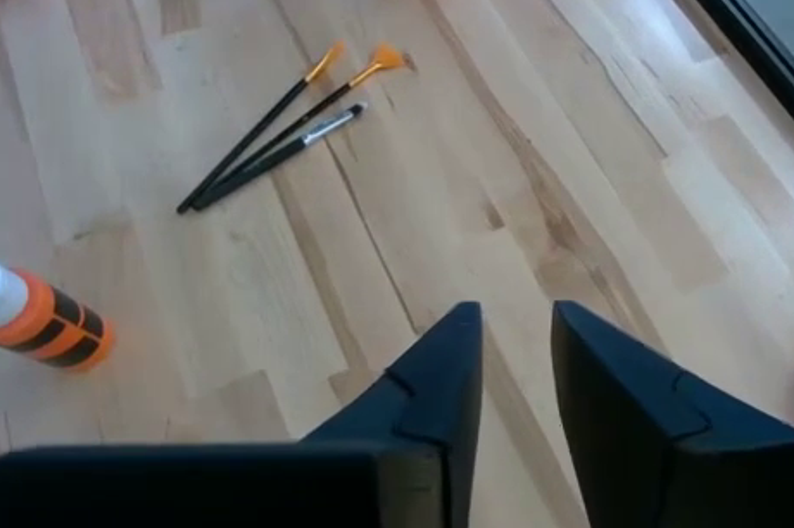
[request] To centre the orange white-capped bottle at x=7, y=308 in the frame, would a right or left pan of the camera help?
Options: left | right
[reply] left
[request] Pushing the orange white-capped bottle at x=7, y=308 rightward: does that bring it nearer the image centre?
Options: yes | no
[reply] yes
